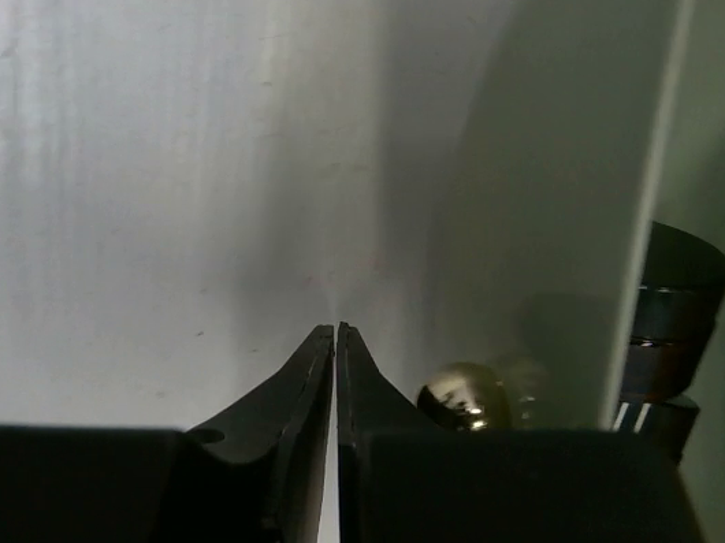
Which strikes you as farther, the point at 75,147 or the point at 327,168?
the point at 327,168

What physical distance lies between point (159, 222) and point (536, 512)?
0.134 m

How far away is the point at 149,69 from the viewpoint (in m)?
0.131

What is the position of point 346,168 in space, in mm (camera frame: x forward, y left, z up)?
(154, 5, 29)

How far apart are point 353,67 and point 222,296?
0.074 m

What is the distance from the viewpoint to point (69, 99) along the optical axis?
128mm

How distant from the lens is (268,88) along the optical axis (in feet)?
0.460

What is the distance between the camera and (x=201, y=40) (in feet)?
0.432

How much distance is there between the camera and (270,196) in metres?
0.151

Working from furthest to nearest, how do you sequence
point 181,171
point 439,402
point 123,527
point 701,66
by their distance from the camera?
point 701,66
point 181,171
point 439,402
point 123,527

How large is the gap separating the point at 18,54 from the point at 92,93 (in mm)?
17

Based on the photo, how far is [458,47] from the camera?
0.150 metres

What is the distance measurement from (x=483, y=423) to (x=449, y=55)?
0.100 m

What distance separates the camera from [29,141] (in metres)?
0.129

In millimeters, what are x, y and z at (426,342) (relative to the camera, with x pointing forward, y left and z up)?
(181, -21, -24)

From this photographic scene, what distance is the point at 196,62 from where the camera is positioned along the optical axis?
13.3cm

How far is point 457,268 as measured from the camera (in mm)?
159

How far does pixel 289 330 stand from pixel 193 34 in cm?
8.7

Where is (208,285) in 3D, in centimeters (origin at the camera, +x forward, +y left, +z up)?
(15.5, 4.5, -0.4)

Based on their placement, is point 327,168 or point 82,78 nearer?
point 82,78

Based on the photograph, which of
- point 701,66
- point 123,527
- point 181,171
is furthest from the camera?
point 701,66

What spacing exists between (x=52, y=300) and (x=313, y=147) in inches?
3.26

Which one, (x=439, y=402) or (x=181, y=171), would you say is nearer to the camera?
(x=439, y=402)
